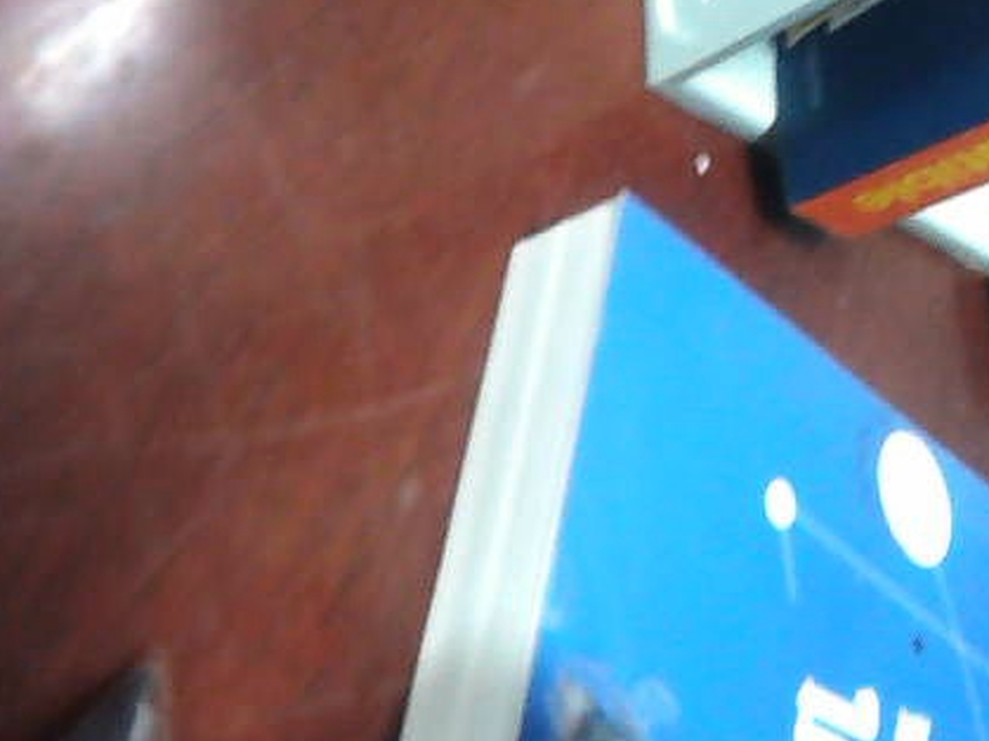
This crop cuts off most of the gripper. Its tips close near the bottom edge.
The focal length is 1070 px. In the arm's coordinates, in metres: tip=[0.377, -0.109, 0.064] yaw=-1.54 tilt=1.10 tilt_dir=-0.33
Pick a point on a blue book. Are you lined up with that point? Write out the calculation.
Blue book: pixel (737, 621)
Where the gripper would land if lowered vertically: (275, 734)
Error right in the picture ≈ 0.049 m
Error up in the picture ≈ 0.014 m
Picture right, in the arm's axes = (cos(yaw), sin(yaw)) = (cos(-1.54), sin(-1.54)) = (0.031, -1.000)
Picture up, in the arm's axes = (-sin(yaw), cos(yaw)) = (1.000, 0.031)
Move = error right · picture right + error up · picture up = 0.049 · (0.031, -1.000) + 0.014 · (1.000, 0.031) = (0.016, -0.049) m
New position = tip + move = (0.377, -0.109) + (0.016, -0.049) = (0.393, -0.158) m
Distance to move = √(0.016² + (-0.049)²) = 0.052 m
Lined up (within 0.02 m)? 0.052 ≥ 0.02, so no
